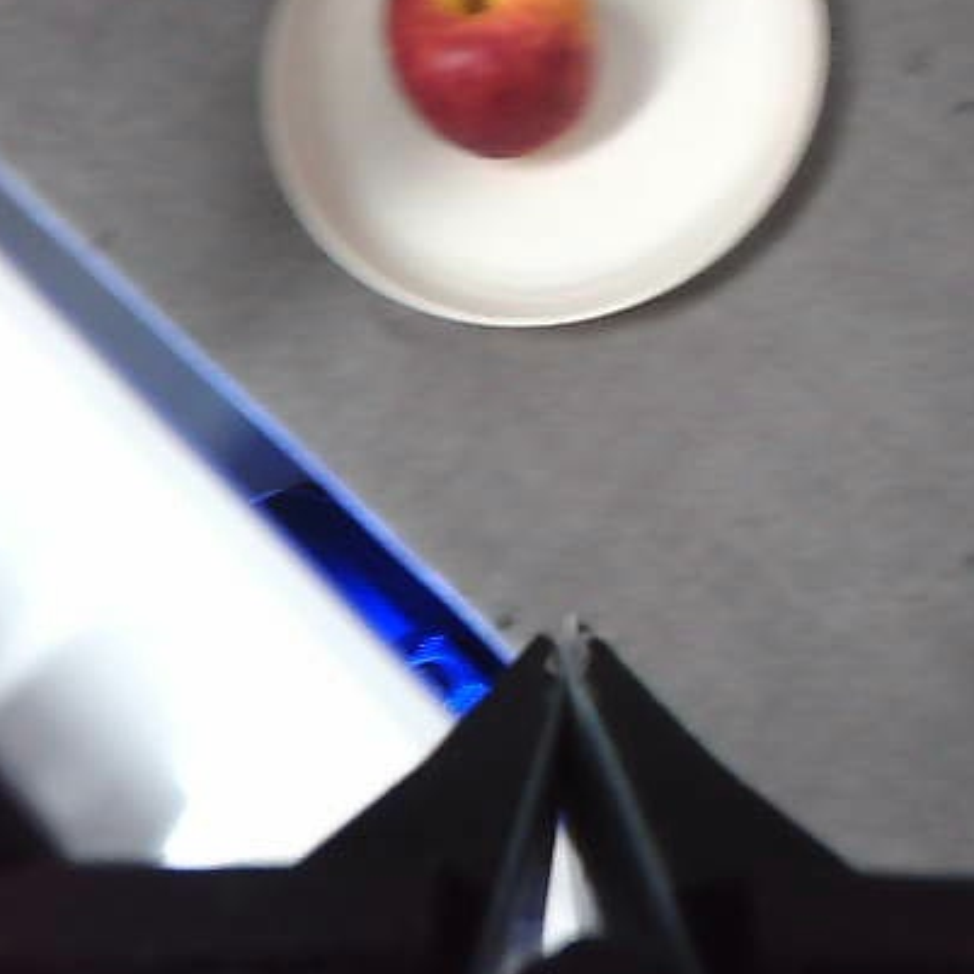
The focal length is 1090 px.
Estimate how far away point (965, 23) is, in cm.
40.3
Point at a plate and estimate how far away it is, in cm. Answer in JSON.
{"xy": [589, 226], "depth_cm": 40.1}
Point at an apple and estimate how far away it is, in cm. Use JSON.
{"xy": [488, 3], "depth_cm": 35.4}
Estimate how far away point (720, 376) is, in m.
0.39
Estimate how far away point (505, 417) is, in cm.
39.7
